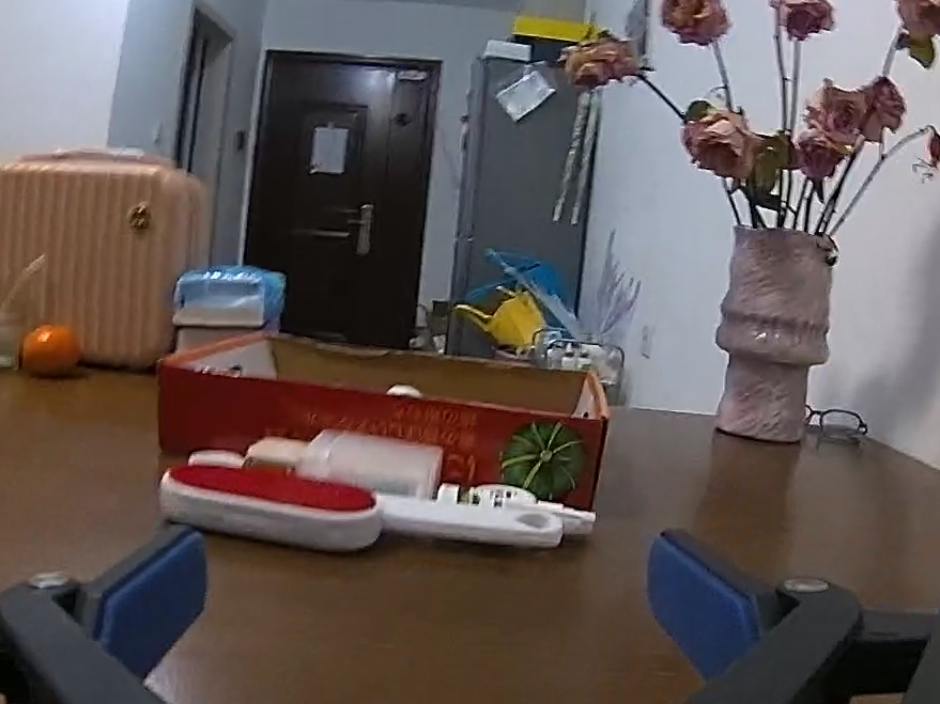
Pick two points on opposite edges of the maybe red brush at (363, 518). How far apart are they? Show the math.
True size ≈ 22.7 cm
Opposite edges: (161, 490), (555, 545)
Apparent size = √((555 - 161)² + (545 - 490)²) = 398 px
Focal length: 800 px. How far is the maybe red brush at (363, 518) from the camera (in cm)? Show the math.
Distance = focal length · true size / apparent size = 800 · 22.7 / 398 = 45.6 cm
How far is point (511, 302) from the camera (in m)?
3.079
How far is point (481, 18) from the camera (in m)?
4.935
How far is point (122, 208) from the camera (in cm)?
83.6
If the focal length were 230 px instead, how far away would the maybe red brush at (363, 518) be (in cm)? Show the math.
Distance = focal length · true size / apparent size = 230 · 22.7 / 398 = 13.1 cm
